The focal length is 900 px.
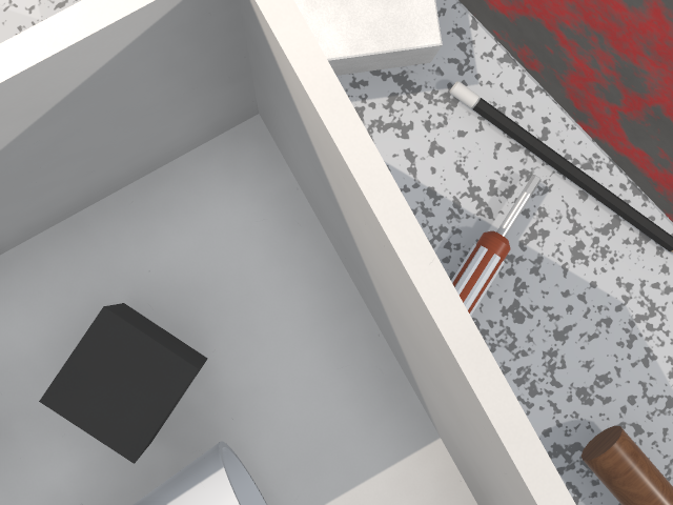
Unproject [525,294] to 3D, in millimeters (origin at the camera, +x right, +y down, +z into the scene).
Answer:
(95, 21, 451)

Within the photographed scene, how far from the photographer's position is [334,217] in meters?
0.344

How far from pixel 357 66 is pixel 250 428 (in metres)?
0.184

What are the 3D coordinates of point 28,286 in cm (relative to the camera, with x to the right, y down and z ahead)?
(-14.9, 1.7, 43.5)

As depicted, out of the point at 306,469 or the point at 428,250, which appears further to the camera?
the point at 306,469

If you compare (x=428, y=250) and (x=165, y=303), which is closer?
(x=428, y=250)

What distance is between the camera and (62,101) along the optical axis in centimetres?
26.2

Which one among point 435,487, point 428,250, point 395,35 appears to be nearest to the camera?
point 428,250

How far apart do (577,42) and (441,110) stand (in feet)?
2.291

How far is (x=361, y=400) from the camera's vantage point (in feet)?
1.451

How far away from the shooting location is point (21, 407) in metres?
0.433

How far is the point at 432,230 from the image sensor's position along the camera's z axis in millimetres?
449

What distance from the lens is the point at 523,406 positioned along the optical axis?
450 millimetres

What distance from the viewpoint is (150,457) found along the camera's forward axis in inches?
17.17

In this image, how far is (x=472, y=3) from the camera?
124.3 centimetres

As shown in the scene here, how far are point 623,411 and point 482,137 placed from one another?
15.6cm

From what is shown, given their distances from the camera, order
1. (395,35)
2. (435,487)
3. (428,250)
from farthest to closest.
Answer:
1. (435,487)
2. (395,35)
3. (428,250)

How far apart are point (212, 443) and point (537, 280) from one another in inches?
7.12

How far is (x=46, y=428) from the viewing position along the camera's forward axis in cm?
43.4

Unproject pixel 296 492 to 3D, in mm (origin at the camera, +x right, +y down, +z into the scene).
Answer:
(-20, 118, 439)

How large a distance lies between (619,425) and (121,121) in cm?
29.0

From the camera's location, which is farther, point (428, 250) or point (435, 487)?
point (435, 487)

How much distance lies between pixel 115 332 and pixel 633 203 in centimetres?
26.3
